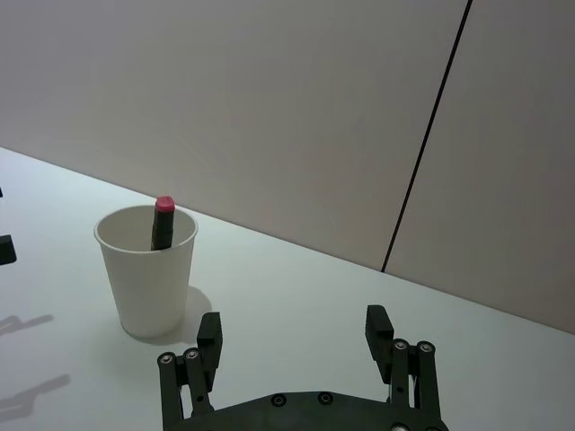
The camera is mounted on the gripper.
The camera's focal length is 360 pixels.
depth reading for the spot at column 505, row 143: 37.6 centimeters.
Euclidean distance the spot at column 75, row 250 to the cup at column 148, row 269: 22.8 centimeters.
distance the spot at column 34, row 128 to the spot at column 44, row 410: 54.7 centimeters.
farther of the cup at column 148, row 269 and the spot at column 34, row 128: The spot at column 34, row 128.
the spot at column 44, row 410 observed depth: 28.2 centimeters.
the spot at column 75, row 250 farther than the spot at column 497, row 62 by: 10.9 centimeters.
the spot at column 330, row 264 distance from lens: 50.0 centimeters.
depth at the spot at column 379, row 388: 33.8 centimeters.
